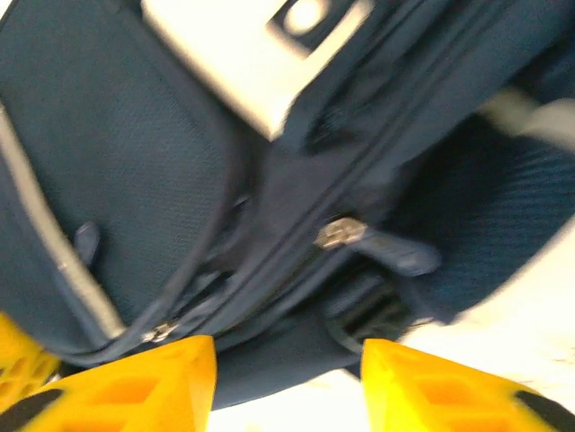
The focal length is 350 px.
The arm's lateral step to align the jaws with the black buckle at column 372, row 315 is 3.3 centimetres to the right.
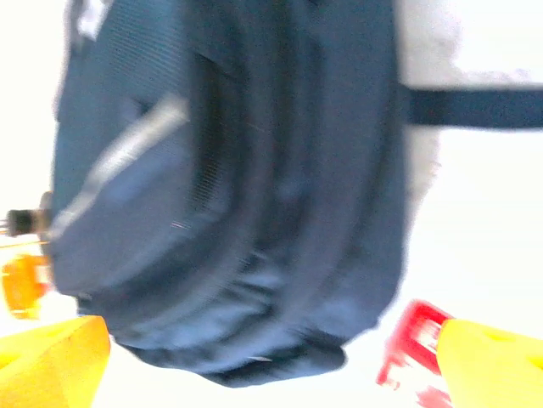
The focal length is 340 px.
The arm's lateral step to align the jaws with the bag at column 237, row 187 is 1.6 centimetres to the left.
